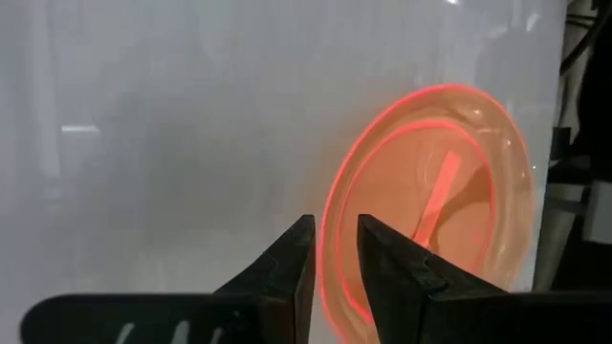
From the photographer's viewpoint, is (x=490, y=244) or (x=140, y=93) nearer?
(x=140, y=93)

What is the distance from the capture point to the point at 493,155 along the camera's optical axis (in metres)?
0.207

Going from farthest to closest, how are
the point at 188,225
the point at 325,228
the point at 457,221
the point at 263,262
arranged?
the point at 457,221 → the point at 325,228 → the point at 188,225 → the point at 263,262

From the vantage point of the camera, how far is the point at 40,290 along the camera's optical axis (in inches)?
4.21

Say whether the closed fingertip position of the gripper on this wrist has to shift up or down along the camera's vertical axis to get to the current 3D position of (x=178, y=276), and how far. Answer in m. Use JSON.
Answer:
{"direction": "down", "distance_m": 0.023}

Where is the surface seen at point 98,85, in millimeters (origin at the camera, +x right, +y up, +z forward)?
(-72, 31, 105)

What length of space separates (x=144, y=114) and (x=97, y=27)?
3.1 cm

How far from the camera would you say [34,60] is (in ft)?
0.319

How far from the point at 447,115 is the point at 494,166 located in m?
0.059

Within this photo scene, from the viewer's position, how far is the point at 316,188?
0.494 feet

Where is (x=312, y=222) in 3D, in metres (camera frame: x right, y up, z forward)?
(0.001, -0.015, 0.095)

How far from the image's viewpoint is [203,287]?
5.22 inches

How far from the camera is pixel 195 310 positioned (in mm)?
34

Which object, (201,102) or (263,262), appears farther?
(201,102)

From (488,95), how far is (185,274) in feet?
0.661

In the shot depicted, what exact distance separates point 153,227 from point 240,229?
1.37 inches

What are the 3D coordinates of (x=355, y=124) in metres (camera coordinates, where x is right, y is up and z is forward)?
(0.023, 0.025, 0.155)

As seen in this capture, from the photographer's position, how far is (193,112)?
0.121 metres

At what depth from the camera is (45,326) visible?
35 mm

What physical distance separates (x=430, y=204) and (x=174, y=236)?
143 millimetres

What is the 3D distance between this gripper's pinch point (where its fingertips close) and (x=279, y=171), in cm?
4.4

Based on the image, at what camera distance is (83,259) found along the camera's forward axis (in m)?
0.111

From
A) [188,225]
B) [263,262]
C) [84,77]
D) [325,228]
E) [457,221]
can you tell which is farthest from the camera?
[457,221]

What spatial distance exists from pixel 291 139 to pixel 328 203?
0.123 ft

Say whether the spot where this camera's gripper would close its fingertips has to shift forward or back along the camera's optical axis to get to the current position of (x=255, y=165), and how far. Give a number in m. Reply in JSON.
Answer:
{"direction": "forward", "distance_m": 0.026}

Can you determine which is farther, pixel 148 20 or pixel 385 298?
pixel 148 20

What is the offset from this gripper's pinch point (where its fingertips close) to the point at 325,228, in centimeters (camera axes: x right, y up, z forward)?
(-0.2, -0.8, 4.7)
